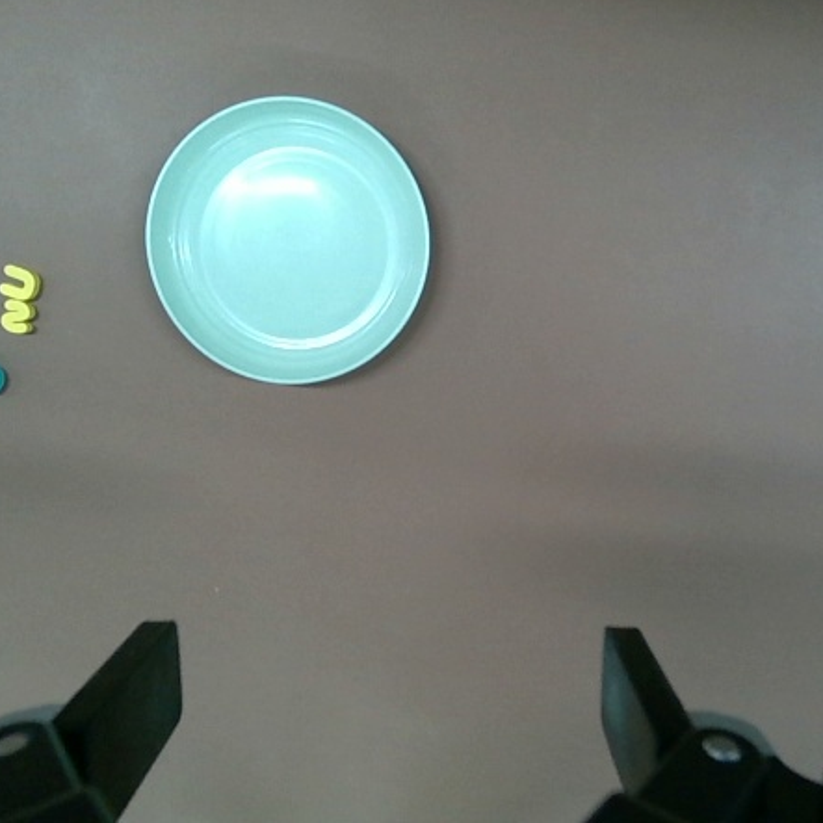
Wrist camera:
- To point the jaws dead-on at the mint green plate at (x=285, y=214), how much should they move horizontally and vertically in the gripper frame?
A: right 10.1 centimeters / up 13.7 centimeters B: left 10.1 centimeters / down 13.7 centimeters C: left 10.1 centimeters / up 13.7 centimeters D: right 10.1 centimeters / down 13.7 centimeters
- C
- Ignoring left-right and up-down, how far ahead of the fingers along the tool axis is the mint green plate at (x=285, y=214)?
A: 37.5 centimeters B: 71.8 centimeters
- A
